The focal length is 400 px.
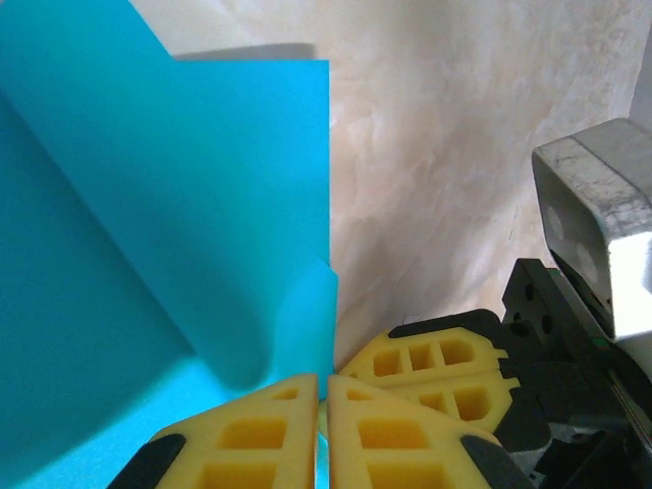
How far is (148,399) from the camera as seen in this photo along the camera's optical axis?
92 mm

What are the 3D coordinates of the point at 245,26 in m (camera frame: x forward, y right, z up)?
(0.087, -0.016, 0.048)

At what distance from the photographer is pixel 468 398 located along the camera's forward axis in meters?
0.12

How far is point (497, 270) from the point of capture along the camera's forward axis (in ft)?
0.82

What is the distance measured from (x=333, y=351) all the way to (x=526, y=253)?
0.680 feet

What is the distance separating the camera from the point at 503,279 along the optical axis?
264mm

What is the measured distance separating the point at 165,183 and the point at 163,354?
39 millimetres

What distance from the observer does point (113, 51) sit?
7.0 cm

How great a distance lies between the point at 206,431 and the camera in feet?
0.22

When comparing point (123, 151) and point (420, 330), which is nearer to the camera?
point (123, 151)

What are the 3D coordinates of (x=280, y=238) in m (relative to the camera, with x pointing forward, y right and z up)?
(0.108, -0.010, 0.002)

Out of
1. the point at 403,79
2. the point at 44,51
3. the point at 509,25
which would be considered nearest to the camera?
the point at 44,51

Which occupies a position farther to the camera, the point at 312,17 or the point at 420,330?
the point at 420,330

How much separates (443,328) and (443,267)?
0.178 feet

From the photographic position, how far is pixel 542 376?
0.12 meters

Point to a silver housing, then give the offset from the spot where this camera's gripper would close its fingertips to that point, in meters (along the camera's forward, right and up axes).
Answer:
(597, 225), offset (-0.008, 0.059, 0.039)

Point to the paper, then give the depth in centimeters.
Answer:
[154, 203], 8.2 centimeters

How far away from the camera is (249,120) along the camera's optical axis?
92 millimetres

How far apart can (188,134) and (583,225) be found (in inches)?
3.64
